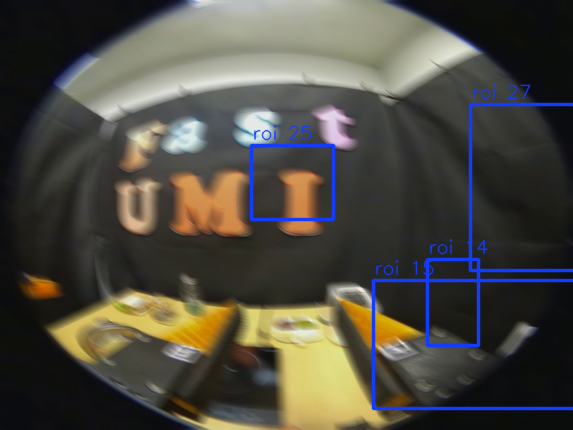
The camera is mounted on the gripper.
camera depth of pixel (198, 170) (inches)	30.7
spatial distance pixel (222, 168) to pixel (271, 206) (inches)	11.6
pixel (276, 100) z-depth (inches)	32.3
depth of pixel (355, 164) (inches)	32.4
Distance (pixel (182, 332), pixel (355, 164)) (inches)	35.7
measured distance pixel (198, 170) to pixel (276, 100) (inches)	22.4
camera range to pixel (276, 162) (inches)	31.6
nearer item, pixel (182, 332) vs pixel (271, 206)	pixel (182, 332)
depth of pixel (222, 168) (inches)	31.0
